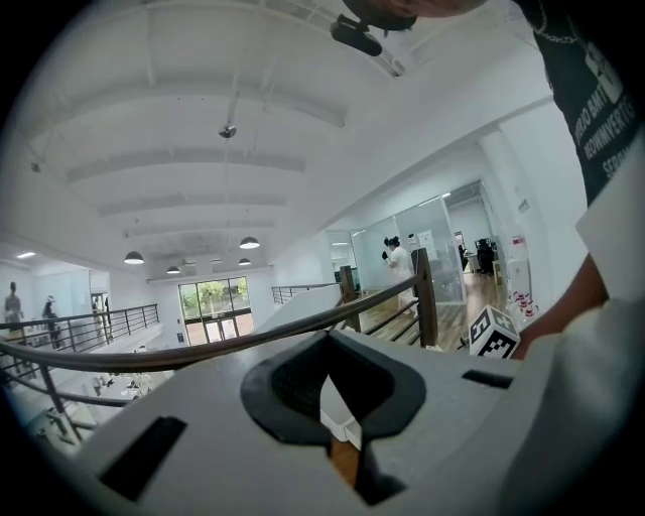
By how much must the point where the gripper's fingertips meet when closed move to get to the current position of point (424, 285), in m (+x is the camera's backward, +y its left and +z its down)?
(-1.422, -1.135, 0.281)

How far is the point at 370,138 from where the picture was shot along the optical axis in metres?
1.848

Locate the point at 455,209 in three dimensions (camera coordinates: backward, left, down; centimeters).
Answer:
(-524.9, -567.2, -205.4)

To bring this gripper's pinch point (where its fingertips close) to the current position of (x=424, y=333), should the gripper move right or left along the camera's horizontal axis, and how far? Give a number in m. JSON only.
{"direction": "right", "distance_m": 1.133}

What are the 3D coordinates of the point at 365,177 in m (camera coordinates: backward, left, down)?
(-2.052, -0.605, -1.155)

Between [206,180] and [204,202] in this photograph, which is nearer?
[206,180]

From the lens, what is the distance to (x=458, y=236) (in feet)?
17.543

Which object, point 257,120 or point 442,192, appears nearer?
point 257,120

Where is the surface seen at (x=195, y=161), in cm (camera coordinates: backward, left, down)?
(-217.6, 255.1, -187.5)

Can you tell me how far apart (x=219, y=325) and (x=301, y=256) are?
5681mm

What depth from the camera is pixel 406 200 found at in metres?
3.031

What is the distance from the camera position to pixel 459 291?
105.44 inches

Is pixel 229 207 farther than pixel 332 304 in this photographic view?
Yes

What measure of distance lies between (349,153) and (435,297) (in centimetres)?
368.1

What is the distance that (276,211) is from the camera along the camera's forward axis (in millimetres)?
5101

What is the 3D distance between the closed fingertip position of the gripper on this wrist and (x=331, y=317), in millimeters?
708

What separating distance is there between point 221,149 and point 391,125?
3.068 m

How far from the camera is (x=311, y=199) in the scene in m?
3.342

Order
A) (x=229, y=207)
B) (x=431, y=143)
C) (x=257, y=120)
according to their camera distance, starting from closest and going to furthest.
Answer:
(x=431, y=143), (x=257, y=120), (x=229, y=207)

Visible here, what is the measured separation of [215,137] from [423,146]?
3.314m

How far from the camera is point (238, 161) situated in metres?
2.659

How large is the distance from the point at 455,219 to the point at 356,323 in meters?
6.433

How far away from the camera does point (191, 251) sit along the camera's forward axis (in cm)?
539.5

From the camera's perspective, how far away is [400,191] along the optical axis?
260.3cm

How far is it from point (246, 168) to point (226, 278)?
16.220 feet

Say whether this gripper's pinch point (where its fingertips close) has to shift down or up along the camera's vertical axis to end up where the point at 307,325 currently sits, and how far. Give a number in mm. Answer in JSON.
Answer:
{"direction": "down", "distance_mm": 277}

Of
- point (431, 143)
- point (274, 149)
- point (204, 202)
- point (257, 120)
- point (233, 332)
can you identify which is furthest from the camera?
point (233, 332)
